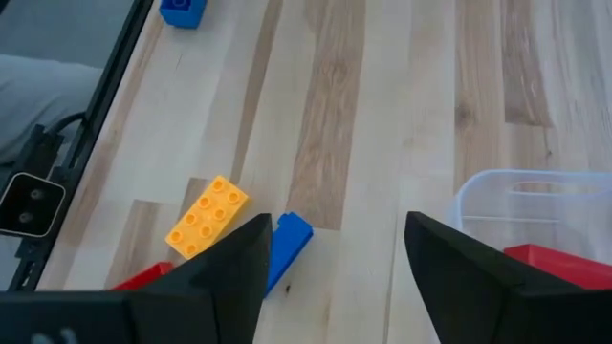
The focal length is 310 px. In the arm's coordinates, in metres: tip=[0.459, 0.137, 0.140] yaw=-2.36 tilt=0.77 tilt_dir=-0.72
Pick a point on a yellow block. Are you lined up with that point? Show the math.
Yellow block: pixel (206, 219)
Spot straight below the gripper: (337, 270)
Gap right in the image ≈ -0.098 m
Gap up in the image ≈ 0.035 m
Image right, in the arm's axes = (cos(yaw), sin(yaw)) = (cos(-2.36), sin(-2.36)) = (-0.710, -0.704)
Image up, in the arm's axes = (-sin(yaw), cos(yaw)) = (0.704, -0.710)
Move = gap right × image right + gap up × image up = -0.098 × (-0.710, -0.704) + 0.035 × (0.704, -0.710) = (0.094, 0.044) m
Target = tip + move = (0.459, 0.137) + (0.094, 0.044) = (0.553, 0.181) m
Length of the move = √(0.094² + 0.044²) = 0.104 m
Lined up (within 0.02 m)? 0.104 ≥ 0.02, so no
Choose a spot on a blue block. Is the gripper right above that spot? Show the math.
Blue block: pixel (288, 240)
Spot straight below the gripper: (337, 270)
Gap right in the image ≈ -0.034 m
Gap up in the image ≈ 0.017 m
Image right, in the arm's axes = (cos(yaw), sin(yaw)) = (cos(-2.36), sin(-2.36)) = (-0.710, -0.704)
Image up, in the arm's axes = (-sin(yaw), cos(yaw)) = (0.704, -0.710)
Move = gap right × image right + gap up × image up = -0.034 × (-0.710, -0.704) + 0.017 × (0.704, -0.710) = (0.036, 0.012) m
Target = tip + move = (0.459, 0.137) + (0.036, 0.012) = (0.495, 0.149) m
Length of the move = √(0.036² + 0.012²) = 0.038 m
Lined up (within 0.02 m)? 0.038 ≥ 0.02, so no
